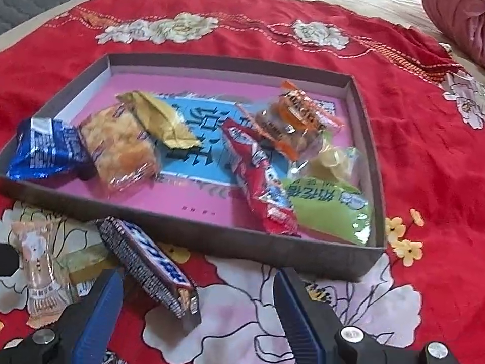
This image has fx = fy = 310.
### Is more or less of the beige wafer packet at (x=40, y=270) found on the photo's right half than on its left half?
Less

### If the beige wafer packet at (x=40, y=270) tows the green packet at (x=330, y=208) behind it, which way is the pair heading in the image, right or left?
Left

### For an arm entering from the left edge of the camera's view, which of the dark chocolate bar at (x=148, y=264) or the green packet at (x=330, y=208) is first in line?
The dark chocolate bar

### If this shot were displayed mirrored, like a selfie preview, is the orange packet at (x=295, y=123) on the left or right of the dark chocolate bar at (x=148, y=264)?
Left

